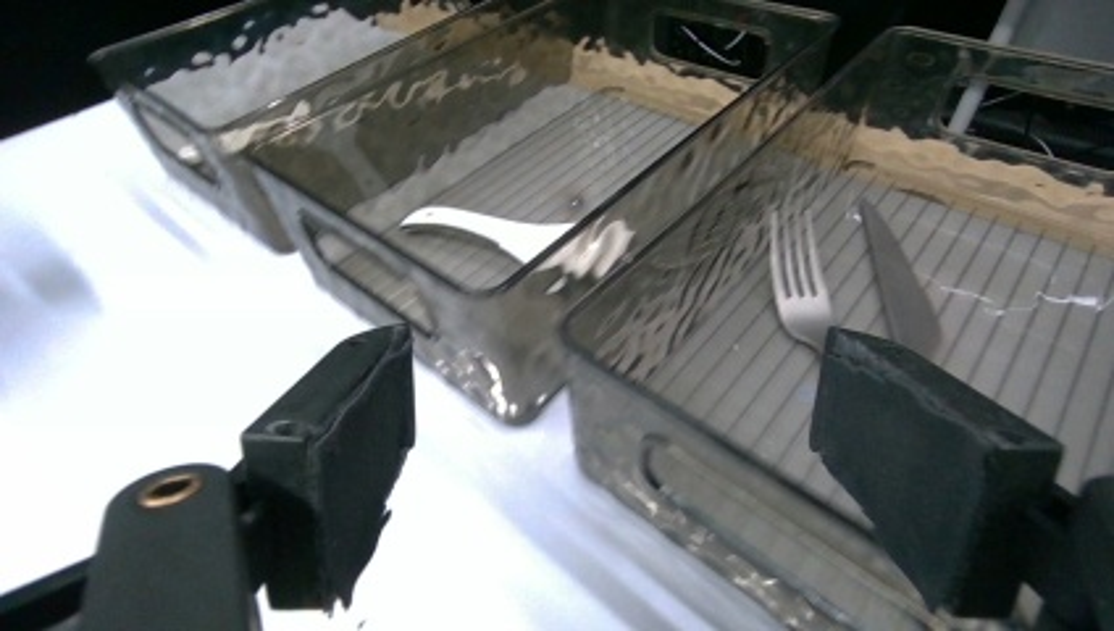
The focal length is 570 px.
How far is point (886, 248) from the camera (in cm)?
27.5
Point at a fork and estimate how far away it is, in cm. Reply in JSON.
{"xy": [800, 293], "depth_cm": 25.9}
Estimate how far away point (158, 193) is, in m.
0.37
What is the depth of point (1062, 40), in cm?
115.7
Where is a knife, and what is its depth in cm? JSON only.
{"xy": [902, 293], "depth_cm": 25.5}
